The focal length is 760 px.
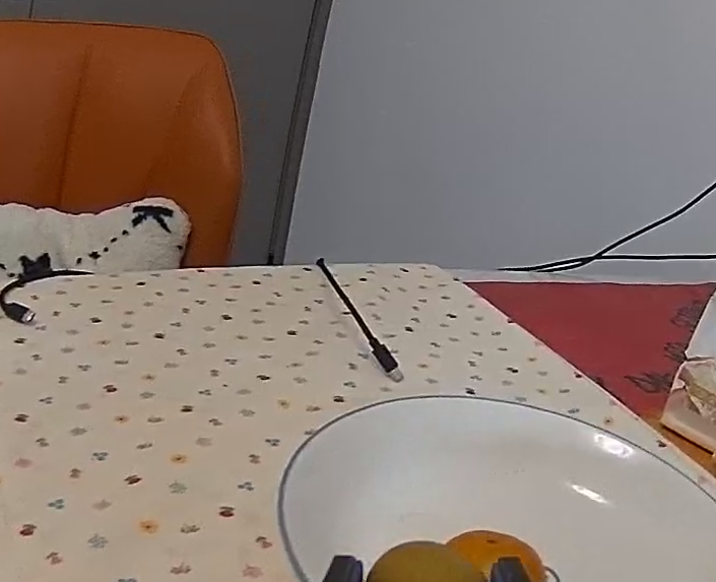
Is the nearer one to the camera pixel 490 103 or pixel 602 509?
pixel 602 509

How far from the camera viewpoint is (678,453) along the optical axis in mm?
427

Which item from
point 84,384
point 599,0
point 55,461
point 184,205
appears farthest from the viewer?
point 599,0

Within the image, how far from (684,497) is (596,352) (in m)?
0.255

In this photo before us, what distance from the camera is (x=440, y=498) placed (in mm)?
339

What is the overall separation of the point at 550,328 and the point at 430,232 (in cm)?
89.3

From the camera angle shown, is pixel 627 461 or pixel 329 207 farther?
pixel 329 207

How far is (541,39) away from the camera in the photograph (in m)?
1.218

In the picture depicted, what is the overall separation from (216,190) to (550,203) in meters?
0.600

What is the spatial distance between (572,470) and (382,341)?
0.625ft

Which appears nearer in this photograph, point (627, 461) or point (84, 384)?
point (627, 461)

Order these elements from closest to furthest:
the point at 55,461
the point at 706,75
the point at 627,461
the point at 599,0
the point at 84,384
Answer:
1. the point at 55,461
2. the point at 627,461
3. the point at 84,384
4. the point at 706,75
5. the point at 599,0

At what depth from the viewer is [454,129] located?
55.74 inches

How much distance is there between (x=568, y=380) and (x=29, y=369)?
0.350 meters

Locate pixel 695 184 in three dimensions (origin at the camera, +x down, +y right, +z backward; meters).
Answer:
(-0.160, 0.463, -0.974)

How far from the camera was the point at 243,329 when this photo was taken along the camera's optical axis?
0.497 meters

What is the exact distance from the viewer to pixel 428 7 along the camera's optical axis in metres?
1.476

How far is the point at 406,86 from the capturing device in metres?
1.545

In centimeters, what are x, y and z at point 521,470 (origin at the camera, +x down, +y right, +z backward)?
(8.8, 8.0, -35.8)

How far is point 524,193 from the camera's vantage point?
1.266 metres

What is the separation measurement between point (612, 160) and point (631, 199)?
71mm

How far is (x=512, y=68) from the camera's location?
128.0 centimetres

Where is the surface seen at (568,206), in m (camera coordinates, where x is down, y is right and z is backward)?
(-0.141, 0.334, -1.182)
